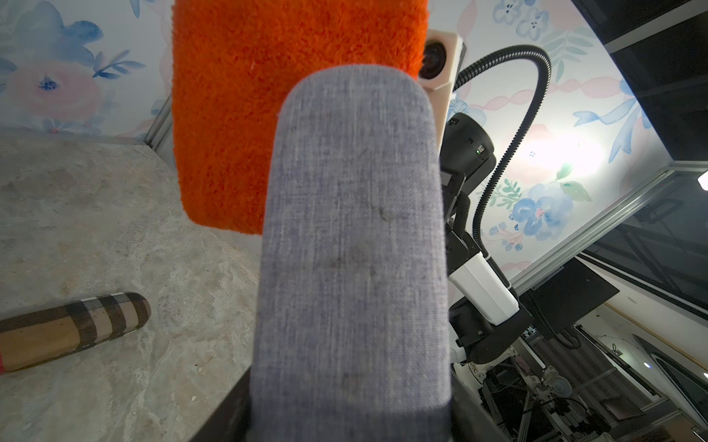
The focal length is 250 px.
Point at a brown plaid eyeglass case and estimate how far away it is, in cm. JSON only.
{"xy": [84, 326], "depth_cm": 31.6}
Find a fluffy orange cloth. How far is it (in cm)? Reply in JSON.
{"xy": [249, 46], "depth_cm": 10.2}
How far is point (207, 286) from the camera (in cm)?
53.4
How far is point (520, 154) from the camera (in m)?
0.615
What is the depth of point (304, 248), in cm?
7.1
